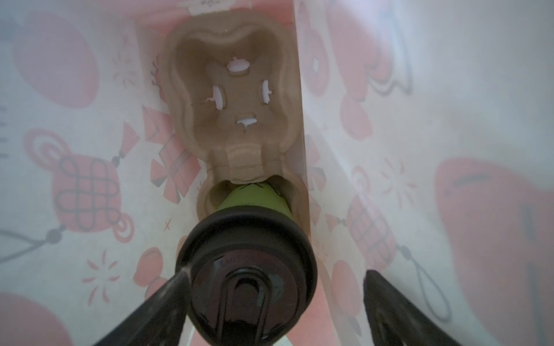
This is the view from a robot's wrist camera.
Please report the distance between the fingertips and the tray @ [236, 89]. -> approx 5.8 inches
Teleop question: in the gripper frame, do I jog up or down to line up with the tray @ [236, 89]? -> up
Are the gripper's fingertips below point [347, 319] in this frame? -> no
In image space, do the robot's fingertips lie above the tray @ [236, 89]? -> no
